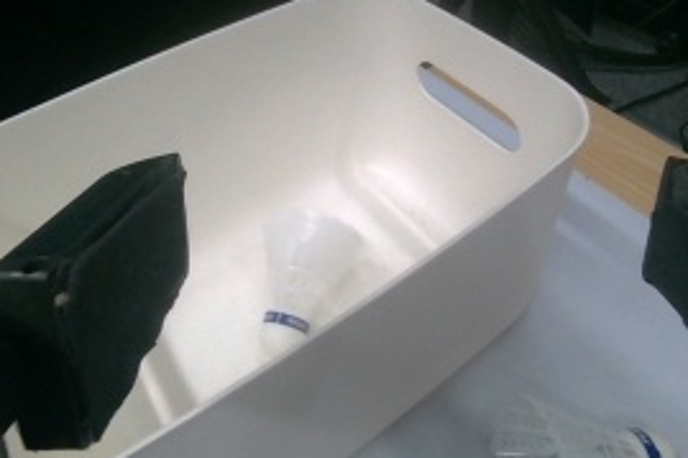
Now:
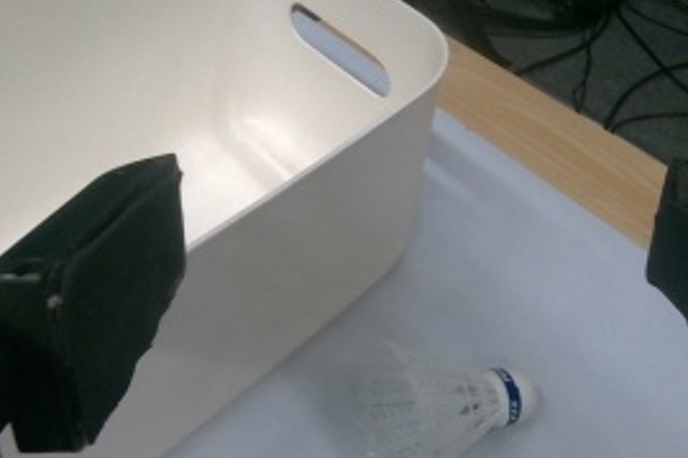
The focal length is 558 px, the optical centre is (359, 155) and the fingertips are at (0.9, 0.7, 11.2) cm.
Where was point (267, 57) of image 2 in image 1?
[392, 111]
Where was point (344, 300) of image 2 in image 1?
[473, 350]
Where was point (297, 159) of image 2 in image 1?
[417, 206]
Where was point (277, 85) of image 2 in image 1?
[401, 137]
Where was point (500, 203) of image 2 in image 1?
[625, 257]
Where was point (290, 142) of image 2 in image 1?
[410, 188]
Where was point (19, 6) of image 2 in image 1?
[179, 75]
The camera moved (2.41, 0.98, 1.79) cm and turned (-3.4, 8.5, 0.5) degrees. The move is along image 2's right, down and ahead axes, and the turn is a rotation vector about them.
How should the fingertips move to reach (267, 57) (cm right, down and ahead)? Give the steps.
Match in image 1: (392, 111)
Lens distortion: small
Corrected for the turn = (392, 111) rotated by (3.4, -8.5, -0.5) degrees = (308, 77)
Parallax in x = 308 - 267 = 41 px
Pixels from centre = 308 - 359 = -51 px
Depth = (focal length · move right - pixels from centre · move ahead) / parallax = (558 · 2.41 - (-51) · 1.79) / 41 = (1344.78 - (-91.29)) / 41 = 1436.07 / 41 = 35.0 cm
Right of the camera = (x - centre x) · depth / focal length = (267 - 359) · 35.0 / 558 = -5.8 cm
Down from the camera = (y - centre y) · depth / focal length = (57 - 155) · 35.0 / 558 = -6.1 cm
Offset = (right, down, depth) - fingertips = (-5.8, -6.1, 35.0) - (0.9, 0.7, 11.2) = (-6.7, -6.8, 23.8) cm
If I closed now, would that point be between the fingertips? no
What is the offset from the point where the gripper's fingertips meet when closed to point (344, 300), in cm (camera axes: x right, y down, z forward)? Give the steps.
Match in image 1: (473, 350)
Lens distortion: small
Corrected for the turn = (473, 350) rotated by (3.4, -8.5, -0.5) degrees = (389, 310)
Parallax in x = 389 - 344 = 45 px
Pixels from centre = 389 - 359 = 30 px
Depth = (focal length · move right - pixels from centre · move ahead) / parallax = (558 · 2.41 - 30 · 1.79) / 45 = (1344.78 - 53.7) / 45 = 1291.08 / 45 = 28.7 cm
Right of the camera = (x - centre x) · depth / focal length = (344 - 359) · 28.7 / 558 = -0.8 cm
Down from the camera = (y - centre y) · depth / focal length = (300 - 155) · 28.7 / 558 = 7.5 cm
Offset = (right, down, depth) - fingertips = (-0.8, 7.5, 28.7) - (0.9, 0.7, 11.2) = (-1.7, 6.8, 17.5) cm
If I closed now, would that point be between the fingertips? no
